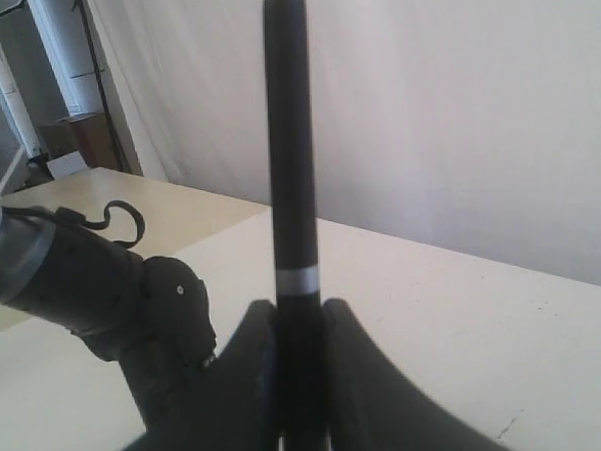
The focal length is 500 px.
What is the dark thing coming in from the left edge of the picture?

It looks like a dark, jointed robot arm with a loop of cable on top.

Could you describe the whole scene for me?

A long dark rod-like object stands upright in the foreground, with dark, blurry gripper parts around its lower end. Behind it is a pale tabletop, with a dark jointed robot arm reaching in from the left. A white curtain or sheet hangs along the back, and a brown box sits in the far left corner.

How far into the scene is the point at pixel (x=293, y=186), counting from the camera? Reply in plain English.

Close to 99 mm.

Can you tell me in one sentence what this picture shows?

A tall dark rod rises in front of the camera over a pale table, with a dark robot arm to the left and a white curtain behind.

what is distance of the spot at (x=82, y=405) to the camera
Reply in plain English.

Roughly 633 mm from the viewpoint.

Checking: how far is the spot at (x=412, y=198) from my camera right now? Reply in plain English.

About 948 mm.

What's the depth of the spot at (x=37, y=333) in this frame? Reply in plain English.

Depth: 853 mm.

